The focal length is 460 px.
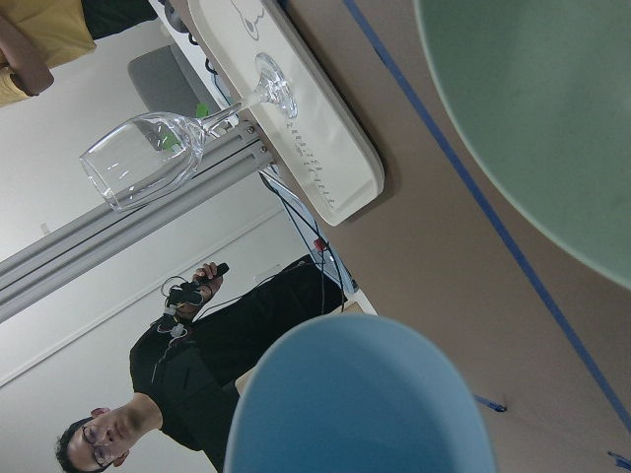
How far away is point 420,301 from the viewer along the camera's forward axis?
46.2 centimetres

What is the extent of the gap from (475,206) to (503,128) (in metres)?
0.124

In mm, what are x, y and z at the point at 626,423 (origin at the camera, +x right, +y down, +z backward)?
(185, 110, -271)

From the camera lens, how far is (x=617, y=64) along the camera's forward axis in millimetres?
152

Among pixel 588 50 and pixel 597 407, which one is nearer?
pixel 588 50

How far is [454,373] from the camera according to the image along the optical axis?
172mm

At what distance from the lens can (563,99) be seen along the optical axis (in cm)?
16.5

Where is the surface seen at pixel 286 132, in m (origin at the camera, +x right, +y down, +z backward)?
(-0.034, -0.122, -0.525)

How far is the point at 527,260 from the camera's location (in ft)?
0.867

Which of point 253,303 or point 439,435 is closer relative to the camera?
point 439,435

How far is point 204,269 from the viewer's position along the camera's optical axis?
139.5cm

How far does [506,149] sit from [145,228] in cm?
53.1

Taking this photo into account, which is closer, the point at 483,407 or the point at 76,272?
the point at 483,407

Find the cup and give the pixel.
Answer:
(364, 403)

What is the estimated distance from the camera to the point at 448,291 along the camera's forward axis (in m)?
0.390

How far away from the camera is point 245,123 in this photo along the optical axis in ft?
2.065

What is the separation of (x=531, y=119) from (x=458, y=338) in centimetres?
30.4

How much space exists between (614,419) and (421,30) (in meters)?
0.269
